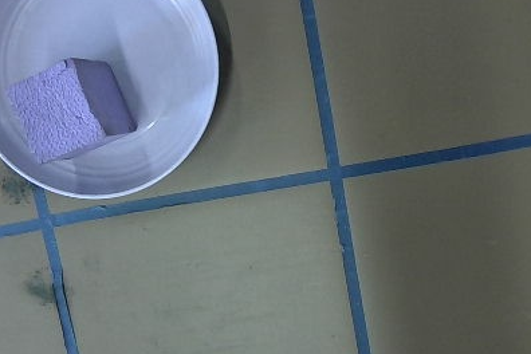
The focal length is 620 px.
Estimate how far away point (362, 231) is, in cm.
48.7
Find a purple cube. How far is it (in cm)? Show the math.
Pixel: (70, 109)
Edge pixels: (23, 128), (119, 87)
Apparent span = √((119 - 23)² + (128 - 87)²) = 104 px
True span ≈ 7.7 cm
Distance from the camera = focal length × true span / apparent span = 620 × 7.7 / 104 = 45.9 cm
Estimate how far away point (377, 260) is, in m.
0.489
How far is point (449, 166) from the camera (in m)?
0.476
